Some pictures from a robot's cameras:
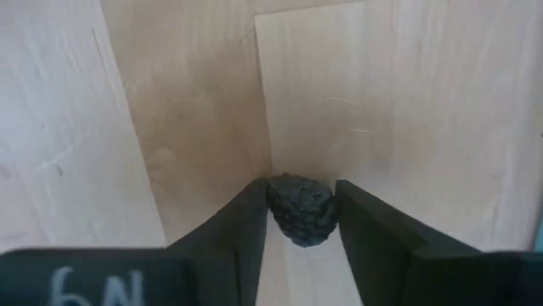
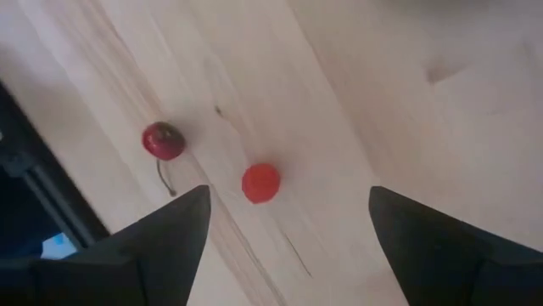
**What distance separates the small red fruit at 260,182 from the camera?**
Around 16.1 centimetres

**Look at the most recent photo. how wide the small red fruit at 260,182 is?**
Around 2.3 centimetres

